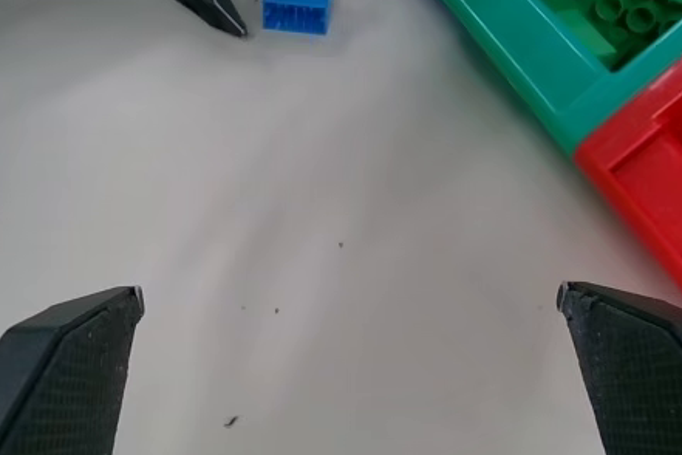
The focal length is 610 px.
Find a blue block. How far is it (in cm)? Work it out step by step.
Pixel: (297, 8)
Edge pixels: (263, 5), (329, 11)
Size in the image = √((329 − 263)² + (11 − 5)²) = 66 px
Real size ≈ 3.2 cm
Distance from the camera = focal length × real size / size in the image = 610 × 3.2 / 66 = 29.6 cm
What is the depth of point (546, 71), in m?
0.23
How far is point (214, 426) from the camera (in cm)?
18.3
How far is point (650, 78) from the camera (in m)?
0.19
